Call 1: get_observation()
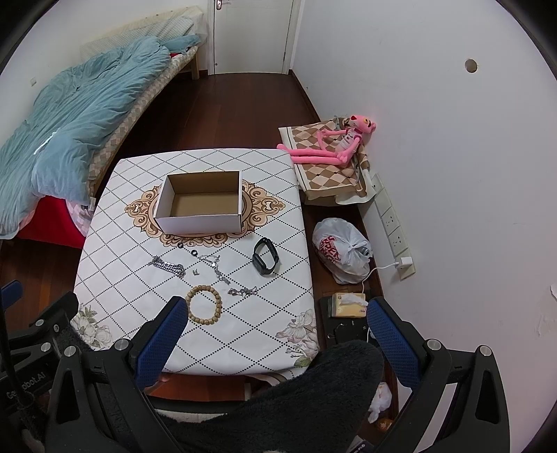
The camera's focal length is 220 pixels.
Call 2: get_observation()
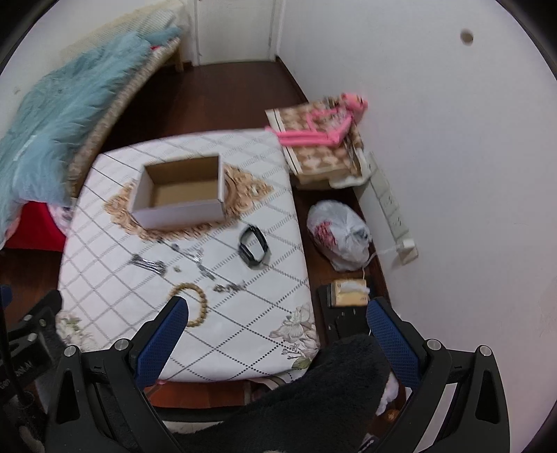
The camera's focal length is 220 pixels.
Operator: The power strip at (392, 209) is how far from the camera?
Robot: 68.0 cm.
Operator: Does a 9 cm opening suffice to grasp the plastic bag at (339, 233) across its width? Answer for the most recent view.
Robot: No.
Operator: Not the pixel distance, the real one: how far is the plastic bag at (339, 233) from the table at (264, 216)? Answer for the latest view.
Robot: 38.3 cm.
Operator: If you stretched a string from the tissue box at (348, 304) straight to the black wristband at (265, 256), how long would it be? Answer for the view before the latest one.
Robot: 47.8 cm.
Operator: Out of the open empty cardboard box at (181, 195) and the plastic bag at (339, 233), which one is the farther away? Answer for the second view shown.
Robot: The plastic bag.
